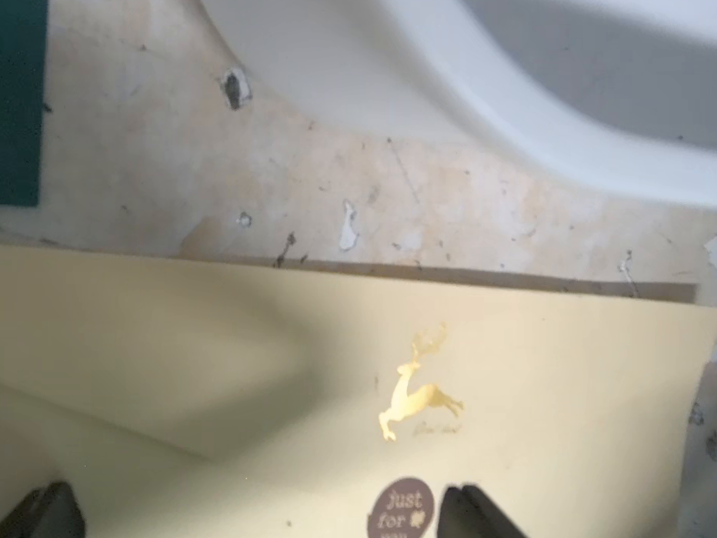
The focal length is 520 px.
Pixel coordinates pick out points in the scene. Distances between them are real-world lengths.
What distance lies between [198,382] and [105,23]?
0.063m

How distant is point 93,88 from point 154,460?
6.4 centimetres

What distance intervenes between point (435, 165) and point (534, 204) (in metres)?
0.032

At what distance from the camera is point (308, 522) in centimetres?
11.5

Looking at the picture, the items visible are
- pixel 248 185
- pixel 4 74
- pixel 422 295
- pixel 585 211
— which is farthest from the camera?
pixel 585 211

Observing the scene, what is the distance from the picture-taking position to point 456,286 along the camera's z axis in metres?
0.129

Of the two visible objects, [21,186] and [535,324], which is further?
[535,324]

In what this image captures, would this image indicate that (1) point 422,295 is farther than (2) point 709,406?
No

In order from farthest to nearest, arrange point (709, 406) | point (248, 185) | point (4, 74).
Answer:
point (709, 406)
point (248, 185)
point (4, 74)

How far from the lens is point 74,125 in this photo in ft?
0.250

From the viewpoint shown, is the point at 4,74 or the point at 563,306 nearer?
the point at 4,74

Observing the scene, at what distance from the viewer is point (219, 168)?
9.2 cm

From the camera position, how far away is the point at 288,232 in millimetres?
103

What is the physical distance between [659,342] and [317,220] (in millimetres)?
120

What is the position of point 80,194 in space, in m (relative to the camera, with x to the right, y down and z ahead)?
(-0.046, -0.012, 0.079)

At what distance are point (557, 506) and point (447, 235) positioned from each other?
0.274ft

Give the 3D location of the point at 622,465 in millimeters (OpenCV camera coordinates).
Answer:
(75, 52, 173)

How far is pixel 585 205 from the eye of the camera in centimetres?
14.7

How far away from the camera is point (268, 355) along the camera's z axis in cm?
10.5

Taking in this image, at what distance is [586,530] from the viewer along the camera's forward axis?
6.63 inches

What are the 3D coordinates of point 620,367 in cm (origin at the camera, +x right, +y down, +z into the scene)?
(7.2, 2.5, 16.5)

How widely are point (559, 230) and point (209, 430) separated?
98 mm

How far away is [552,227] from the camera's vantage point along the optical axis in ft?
0.463
